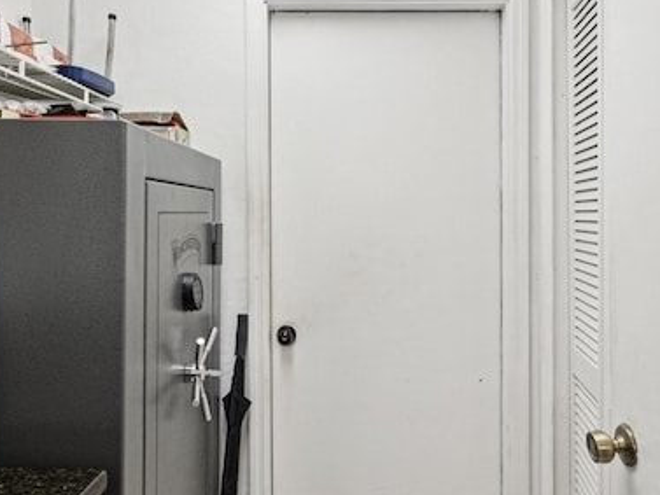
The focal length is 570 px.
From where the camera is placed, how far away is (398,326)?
1.91 metres

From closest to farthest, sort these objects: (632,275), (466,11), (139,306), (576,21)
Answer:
1. (632,275)
2. (139,306)
3. (576,21)
4. (466,11)

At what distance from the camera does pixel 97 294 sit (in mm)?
968

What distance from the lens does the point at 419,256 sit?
189 centimetres

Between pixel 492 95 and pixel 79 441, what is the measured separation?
1.54 meters

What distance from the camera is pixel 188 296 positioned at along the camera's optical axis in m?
1.28

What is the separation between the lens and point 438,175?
188 centimetres

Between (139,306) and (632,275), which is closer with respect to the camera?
(632,275)

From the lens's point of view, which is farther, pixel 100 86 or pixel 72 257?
pixel 100 86

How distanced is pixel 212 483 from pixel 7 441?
0.84m

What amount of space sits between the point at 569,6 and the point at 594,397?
43.1 inches

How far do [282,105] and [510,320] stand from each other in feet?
3.34

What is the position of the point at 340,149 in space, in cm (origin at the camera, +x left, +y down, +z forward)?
(-4, -33, 188)

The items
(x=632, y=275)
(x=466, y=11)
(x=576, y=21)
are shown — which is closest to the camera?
(x=632, y=275)

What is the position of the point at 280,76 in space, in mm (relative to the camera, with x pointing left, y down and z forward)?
(160, -570, 1873)

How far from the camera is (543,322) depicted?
1.77 meters

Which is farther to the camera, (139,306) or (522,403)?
(522,403)

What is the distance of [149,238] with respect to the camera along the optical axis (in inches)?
42.3

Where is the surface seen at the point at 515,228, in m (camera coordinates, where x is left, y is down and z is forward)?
(-0.59, -0.06, 1.82)

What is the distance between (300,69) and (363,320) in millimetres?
858

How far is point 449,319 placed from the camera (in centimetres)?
190

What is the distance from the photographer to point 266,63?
183 centimetres

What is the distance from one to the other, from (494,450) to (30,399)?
4.79 feet
